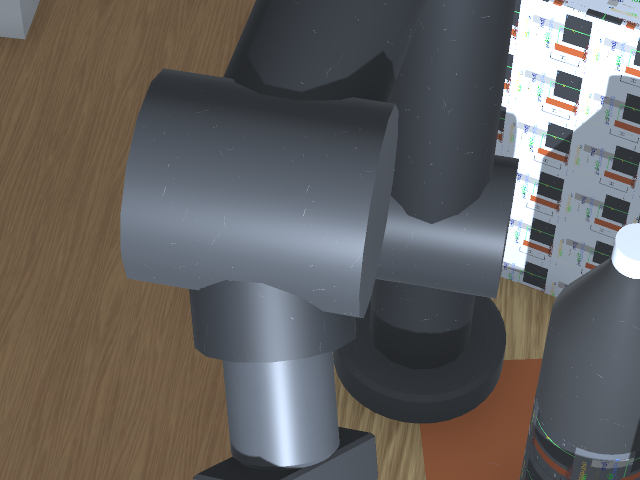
1. Estimate, in the real 3D scene, the distance from the point at (538,462) to the point at (519,392). Use metres. Leave out the unit.
0.18
2. How much farther into the scene does the point at (186,474) lie than the point at (538,462), in metres? Leave out the unit.
0.95
3. Does the gap between the lens and the point at (519,392) exceed 2m? True or false?
false
